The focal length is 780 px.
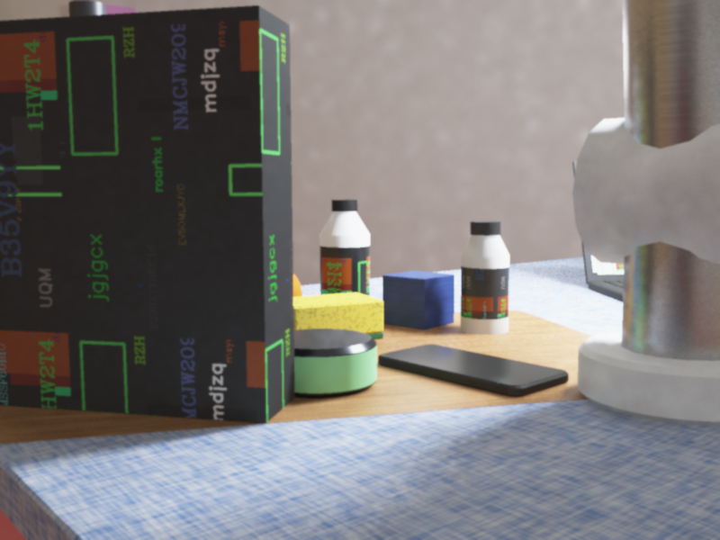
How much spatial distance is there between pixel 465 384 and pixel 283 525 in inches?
10.08

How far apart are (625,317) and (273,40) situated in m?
0.297

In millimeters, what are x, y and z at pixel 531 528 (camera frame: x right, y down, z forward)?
(74, 111, 336)

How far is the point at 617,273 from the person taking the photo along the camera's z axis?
109.8cm

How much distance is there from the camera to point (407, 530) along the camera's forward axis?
33.5cm

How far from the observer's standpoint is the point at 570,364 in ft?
2.104

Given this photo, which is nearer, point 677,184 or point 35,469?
point 35,469

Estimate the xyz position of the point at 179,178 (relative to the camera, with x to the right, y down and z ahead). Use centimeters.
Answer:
(-11.1, -5.6, 47.9)

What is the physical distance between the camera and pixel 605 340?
0.561 meters

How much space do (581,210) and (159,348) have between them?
0.960 ft

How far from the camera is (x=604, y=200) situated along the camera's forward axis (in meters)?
0.513

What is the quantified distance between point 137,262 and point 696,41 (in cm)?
36.8

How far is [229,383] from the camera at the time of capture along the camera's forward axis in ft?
1.596

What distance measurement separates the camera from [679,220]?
1.580ft

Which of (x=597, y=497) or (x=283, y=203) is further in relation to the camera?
(x=283, y=203)

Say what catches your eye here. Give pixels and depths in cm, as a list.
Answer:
- phone (475, 370): 58.6 cm
- block (418, 300): 79.5 cm
- can (333, 363): 53.6 cm
- bottle (345, 251): 87.9 cm

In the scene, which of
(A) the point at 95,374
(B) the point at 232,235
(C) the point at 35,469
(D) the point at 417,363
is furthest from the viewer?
(D) the point at 417,363

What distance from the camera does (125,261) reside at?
494mm
